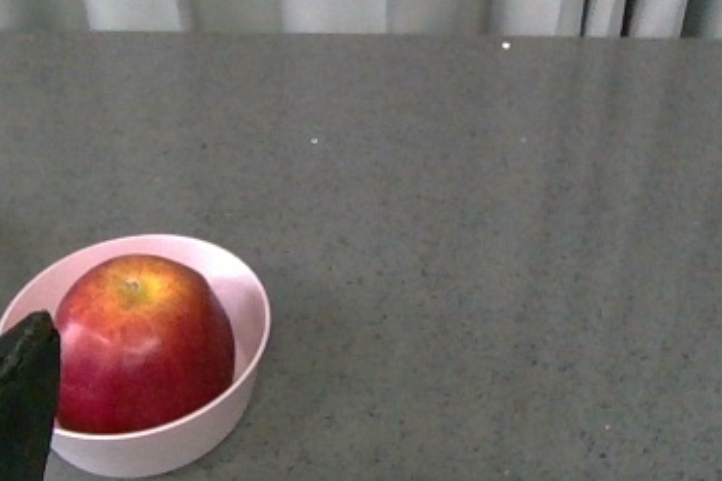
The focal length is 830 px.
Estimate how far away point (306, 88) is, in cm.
64.5
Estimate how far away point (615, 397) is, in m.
0.389
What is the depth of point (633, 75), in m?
0.665
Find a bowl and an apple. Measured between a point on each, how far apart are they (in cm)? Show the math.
Bowl: pixel (158, 450), depth ≈ 32.7 cm
Apple: pixel (140, 322), depth ≈ 32.6 cm
Difference in the image plane ≈ 5.2 cm
Depth difference = 32.7 − 32.6 = 0.1 cm
Distance = √(difference in the image plane² + depth difference²) = √(5.2² + 0.1²) = 5.2 cm
